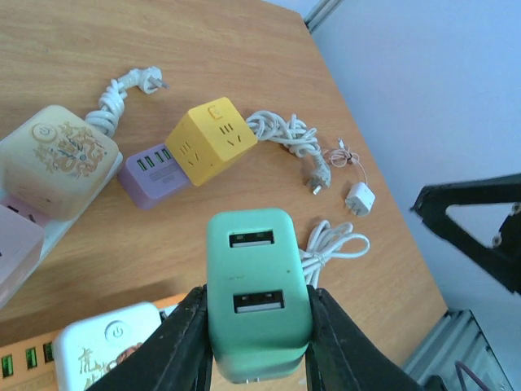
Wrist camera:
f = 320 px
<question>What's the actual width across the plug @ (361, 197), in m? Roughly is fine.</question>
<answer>0.04 meters</answer>
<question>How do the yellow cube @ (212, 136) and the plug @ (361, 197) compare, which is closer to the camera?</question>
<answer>the yellow cube</answer>
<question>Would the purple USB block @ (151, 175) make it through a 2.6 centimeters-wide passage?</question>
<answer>no</answer>
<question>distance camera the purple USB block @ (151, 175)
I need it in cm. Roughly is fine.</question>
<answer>31 centimeters</answer>
